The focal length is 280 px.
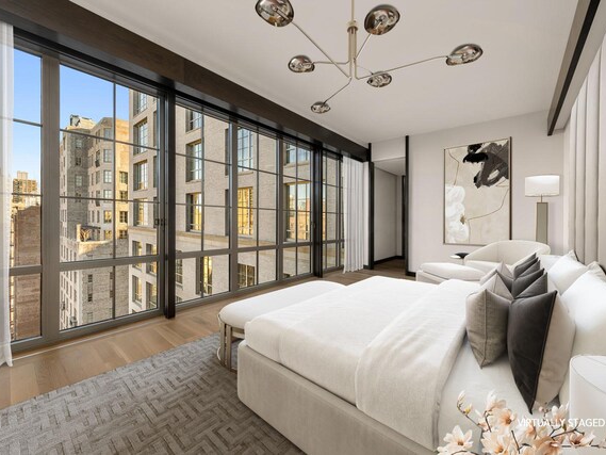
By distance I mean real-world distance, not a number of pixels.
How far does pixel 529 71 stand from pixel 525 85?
15.1 inches

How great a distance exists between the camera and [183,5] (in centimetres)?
227

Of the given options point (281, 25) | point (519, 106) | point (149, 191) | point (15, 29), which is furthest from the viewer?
point (519, 106)

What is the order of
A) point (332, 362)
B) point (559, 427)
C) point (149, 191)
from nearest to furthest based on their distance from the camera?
point (559, 427) < point (332, 362) < point (149, 191)

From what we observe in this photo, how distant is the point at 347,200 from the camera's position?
5.82m

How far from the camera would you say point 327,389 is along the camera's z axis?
128cm

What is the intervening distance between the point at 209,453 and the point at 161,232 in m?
2.33

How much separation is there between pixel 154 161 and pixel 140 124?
1.32ft

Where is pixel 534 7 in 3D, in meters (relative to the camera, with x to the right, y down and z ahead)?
(1.86, -1.76, 2.25)

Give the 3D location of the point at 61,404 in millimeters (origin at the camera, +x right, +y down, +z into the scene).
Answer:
(-1439, 1052, 1673)

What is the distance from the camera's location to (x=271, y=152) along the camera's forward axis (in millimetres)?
4547

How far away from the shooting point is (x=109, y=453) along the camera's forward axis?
1.33 metres

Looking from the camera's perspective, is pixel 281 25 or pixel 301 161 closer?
pixel 281 25

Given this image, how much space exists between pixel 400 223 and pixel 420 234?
2693 mm

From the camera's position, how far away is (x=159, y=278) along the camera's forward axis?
312cm

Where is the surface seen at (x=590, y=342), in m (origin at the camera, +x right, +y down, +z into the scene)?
(0.94, 0.38, 0.91)

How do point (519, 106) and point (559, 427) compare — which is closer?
point (559, 427)

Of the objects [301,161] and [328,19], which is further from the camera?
[301,161]

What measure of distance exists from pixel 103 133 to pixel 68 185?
0.61 meters

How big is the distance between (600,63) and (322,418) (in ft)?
8.57

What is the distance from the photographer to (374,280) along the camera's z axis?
101 inches

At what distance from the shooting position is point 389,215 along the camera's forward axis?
763cm

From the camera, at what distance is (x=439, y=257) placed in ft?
17.2
